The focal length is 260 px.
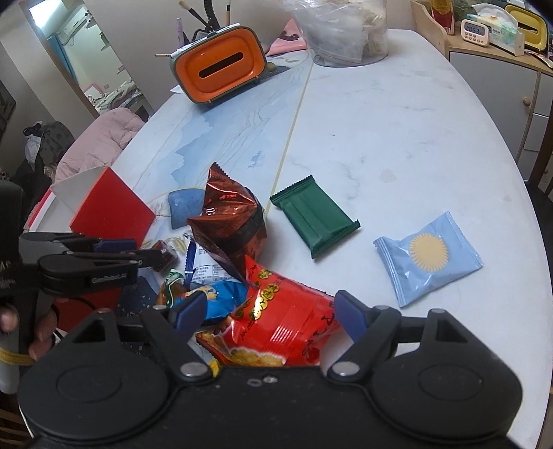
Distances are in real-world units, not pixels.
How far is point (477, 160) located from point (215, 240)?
0.976 feet

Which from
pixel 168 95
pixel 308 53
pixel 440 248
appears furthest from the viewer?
pixel 168 95

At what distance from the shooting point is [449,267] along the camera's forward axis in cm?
16.8

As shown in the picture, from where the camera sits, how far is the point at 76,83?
1.361m

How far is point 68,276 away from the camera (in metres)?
0.132

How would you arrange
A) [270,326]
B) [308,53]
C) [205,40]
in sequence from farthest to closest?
[308,53], [205,40], [270,326]

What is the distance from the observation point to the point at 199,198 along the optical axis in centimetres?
33.3

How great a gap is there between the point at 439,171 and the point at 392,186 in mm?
63

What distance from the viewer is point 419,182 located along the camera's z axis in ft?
0.766

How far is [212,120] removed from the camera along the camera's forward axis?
45.9cm

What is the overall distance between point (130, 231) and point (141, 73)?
43.05 inches

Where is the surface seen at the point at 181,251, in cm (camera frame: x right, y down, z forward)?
(-10.6, 1.9, 29.1)

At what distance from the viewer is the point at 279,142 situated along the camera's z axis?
0.344 m

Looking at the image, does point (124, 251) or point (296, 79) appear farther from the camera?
point (296, 79)

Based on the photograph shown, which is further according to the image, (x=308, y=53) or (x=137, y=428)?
(x=308, y=53)

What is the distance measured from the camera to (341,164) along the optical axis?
282 millimetres

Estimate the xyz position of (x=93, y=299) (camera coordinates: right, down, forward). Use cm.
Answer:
(-21.1, 7.7, 24.5)

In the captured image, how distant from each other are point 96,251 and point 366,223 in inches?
10.60

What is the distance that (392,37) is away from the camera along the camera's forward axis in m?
0.486

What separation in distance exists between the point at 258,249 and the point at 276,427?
0.182 meters

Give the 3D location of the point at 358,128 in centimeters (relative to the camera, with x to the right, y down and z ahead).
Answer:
(11.5, -14.3, 30.9)

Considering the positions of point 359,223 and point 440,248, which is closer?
point 440,248

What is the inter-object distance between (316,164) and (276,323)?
0.210 m
